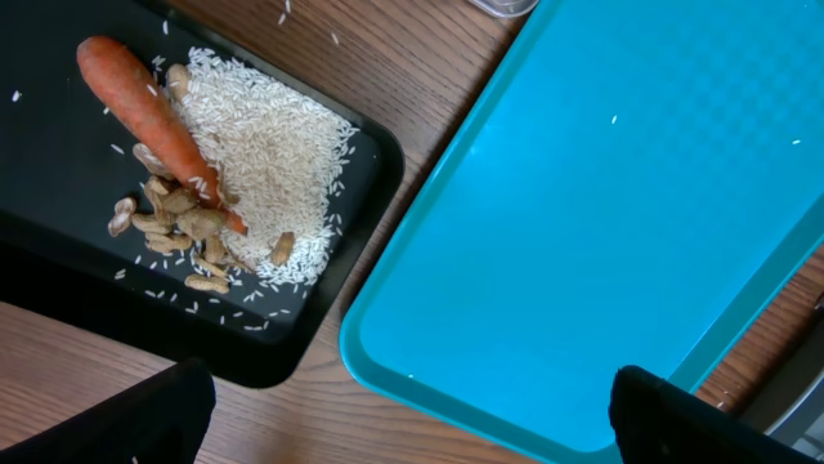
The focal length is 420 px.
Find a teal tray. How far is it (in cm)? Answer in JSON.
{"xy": [610, 230], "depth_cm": 31.4}
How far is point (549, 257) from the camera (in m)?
0.314
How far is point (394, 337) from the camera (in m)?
0.315
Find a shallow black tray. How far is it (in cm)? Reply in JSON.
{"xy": [67, 175], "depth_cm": 25.0}
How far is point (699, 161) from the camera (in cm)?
30.8
